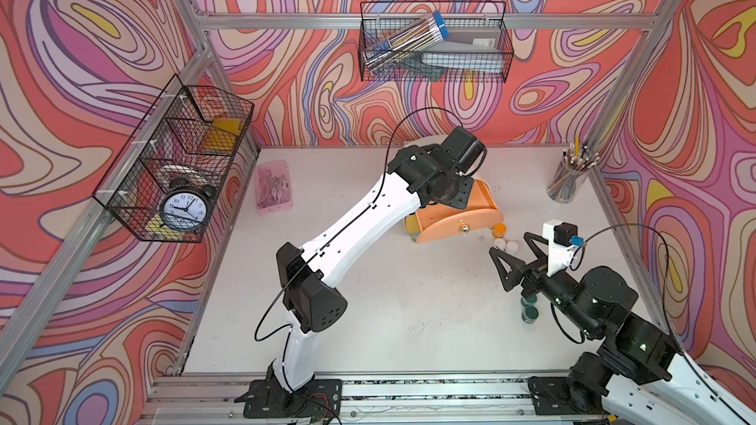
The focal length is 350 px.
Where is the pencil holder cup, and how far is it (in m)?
(577, 160), 0.969 m
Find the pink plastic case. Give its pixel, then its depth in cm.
(272, 189), 109.1 cm
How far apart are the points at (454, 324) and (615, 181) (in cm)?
71.5
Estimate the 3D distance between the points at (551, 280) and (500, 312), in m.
0.308
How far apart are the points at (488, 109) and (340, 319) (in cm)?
84.5
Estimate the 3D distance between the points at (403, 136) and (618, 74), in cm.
69.3
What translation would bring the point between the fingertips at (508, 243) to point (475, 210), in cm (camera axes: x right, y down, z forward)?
-5.2, -6.0, 6.2
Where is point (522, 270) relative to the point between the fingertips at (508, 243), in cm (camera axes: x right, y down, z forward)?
-0.5, 2.8, -10.2
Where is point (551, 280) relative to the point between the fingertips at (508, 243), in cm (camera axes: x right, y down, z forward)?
4.8, 4.7, -9.2
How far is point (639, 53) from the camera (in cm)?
97.5
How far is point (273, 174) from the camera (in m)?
1.136
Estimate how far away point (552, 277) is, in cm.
60.5
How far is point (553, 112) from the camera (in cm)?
116.5
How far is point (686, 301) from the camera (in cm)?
84.6
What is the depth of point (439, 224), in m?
0.761
